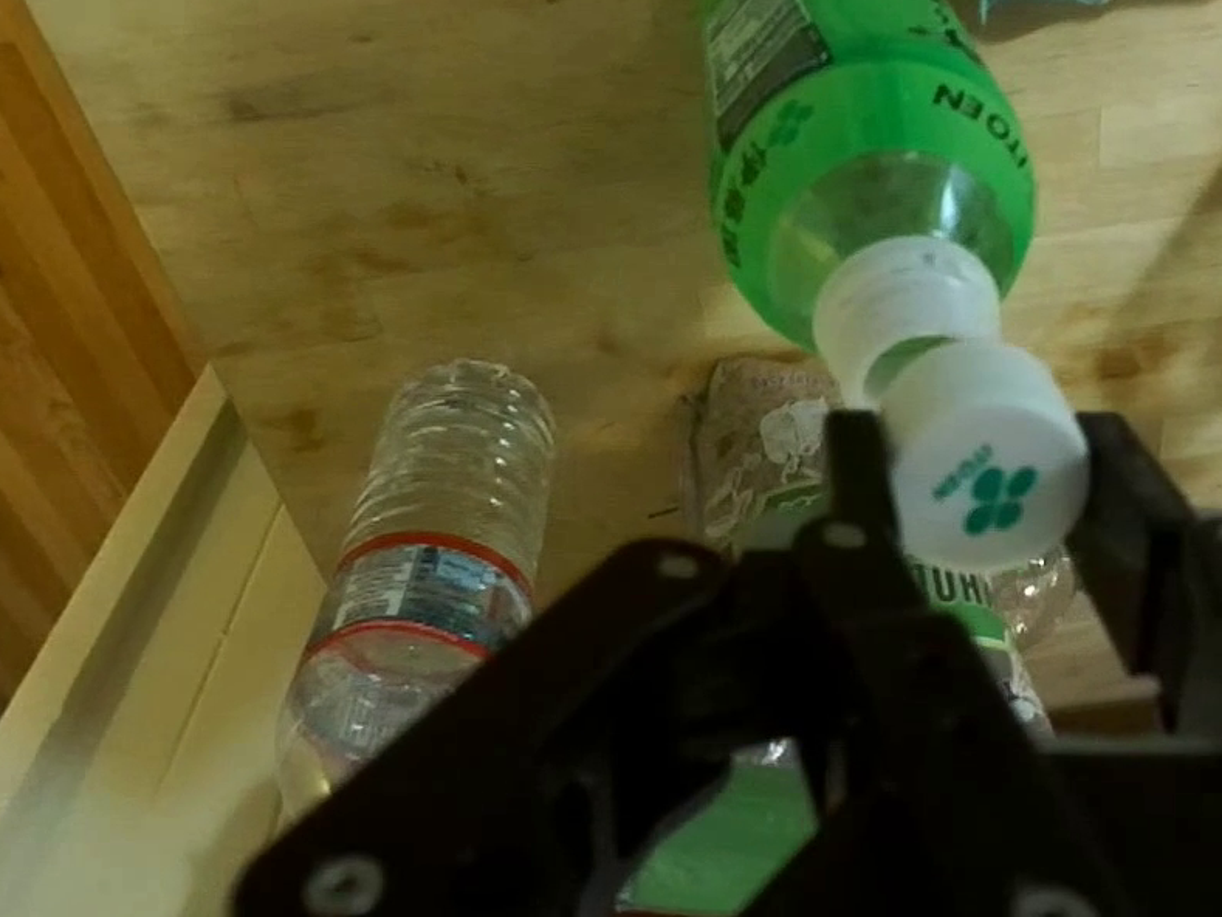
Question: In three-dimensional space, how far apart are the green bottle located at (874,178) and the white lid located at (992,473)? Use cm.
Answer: About 6.7 centimeters.

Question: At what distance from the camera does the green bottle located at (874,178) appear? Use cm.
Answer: Depth: 19.9 centimeters.

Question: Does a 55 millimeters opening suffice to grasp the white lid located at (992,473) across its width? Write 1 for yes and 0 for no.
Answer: 1

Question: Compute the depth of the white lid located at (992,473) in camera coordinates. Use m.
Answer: Its depth is about 0.152 meters.

